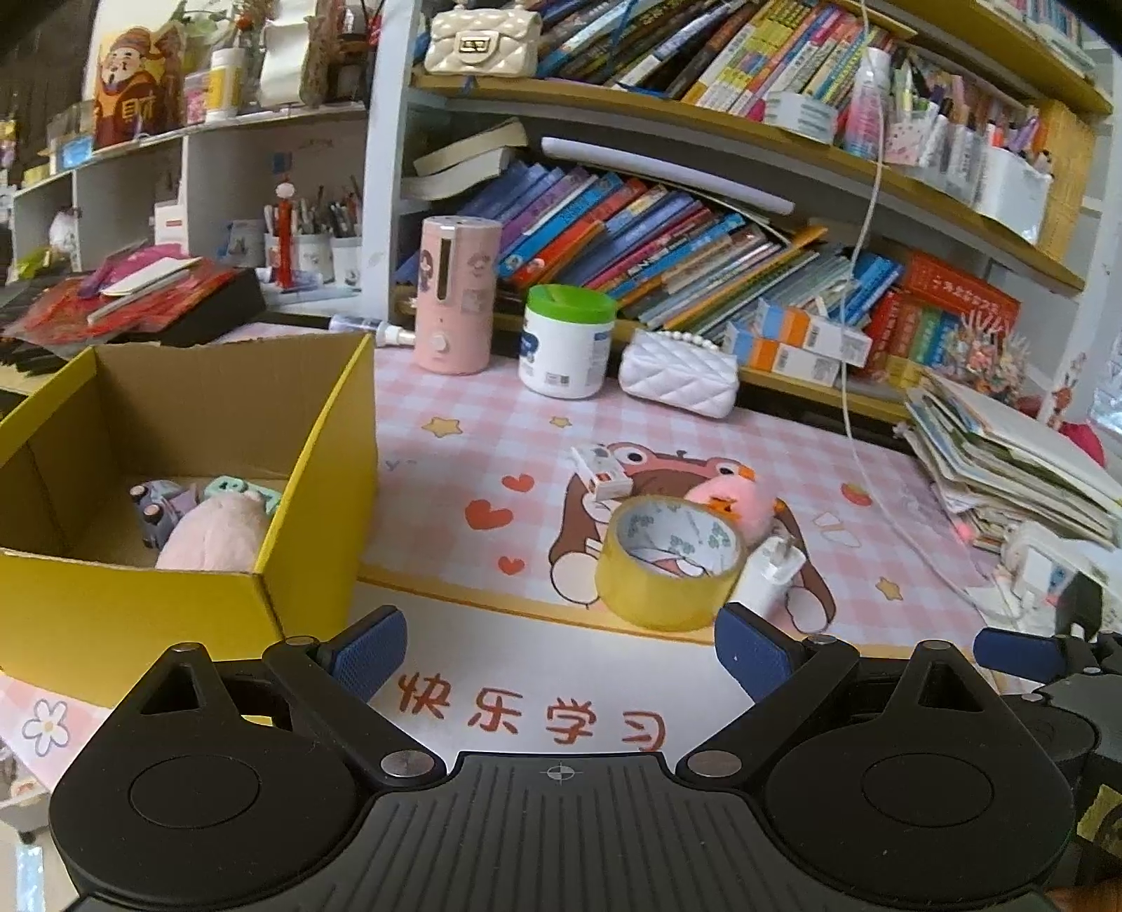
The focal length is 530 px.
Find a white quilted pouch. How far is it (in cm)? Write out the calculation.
Pixel: (677, 371)
Opposite edges: (623, 353), (738, 386)
Apparent span = √((738 - 623)² + (386 - 353)²) = 120 px
Real span ≈ 12.5 cm
Distance from the camera = focal length × real span / apparent span = 530 × 12.5 / 120 = 55.2 cm
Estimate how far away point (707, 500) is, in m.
0.361
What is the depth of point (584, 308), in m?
0.487
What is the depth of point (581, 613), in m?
0.308
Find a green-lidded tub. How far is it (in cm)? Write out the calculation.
Pixel: (564, 341)
Opposite edges: (520, 336), (610, 349)
Apparent span = √((610 - 520)² + (349 - 336)²) = 91 px
Real span ≈ 9.2 cm
Distance from the camera = focal length × real span / apparent span = 530 × 9.2 / 91 = 53.6 cm
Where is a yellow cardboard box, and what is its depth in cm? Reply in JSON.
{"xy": [308, 506], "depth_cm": 19.4}
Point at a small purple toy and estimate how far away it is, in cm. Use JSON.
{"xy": [158, 508], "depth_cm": 24.9}
